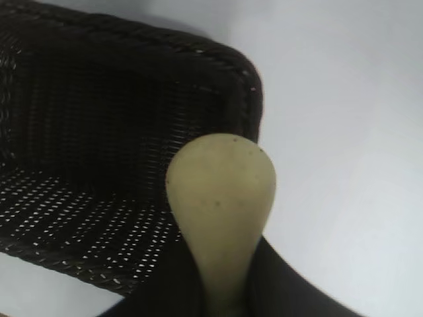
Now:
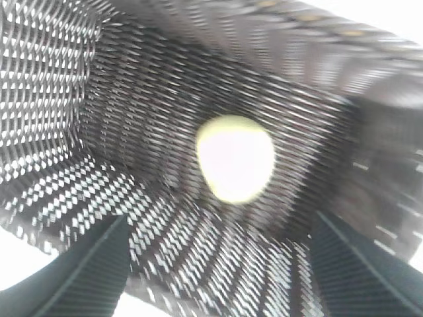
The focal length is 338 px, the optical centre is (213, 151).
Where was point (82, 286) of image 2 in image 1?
on the gripper
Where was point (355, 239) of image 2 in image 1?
on the gripper
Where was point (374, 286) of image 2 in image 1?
on the gripper
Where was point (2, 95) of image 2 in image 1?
out of view
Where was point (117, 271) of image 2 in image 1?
on the gripper
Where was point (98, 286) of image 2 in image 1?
on the gripper
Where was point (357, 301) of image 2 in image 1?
on the gripper
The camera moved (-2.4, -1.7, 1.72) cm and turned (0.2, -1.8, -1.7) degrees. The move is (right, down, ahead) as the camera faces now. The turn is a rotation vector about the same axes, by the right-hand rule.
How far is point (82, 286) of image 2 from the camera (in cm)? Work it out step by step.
In image 1: it moves with the camera, so can't triangulate
Estimated depth ≈ 8.4 cm
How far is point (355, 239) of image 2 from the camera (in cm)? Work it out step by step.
In image 1: it moves with the camera, so can't triangulate
Estimated depth ≈ 9.6 cm
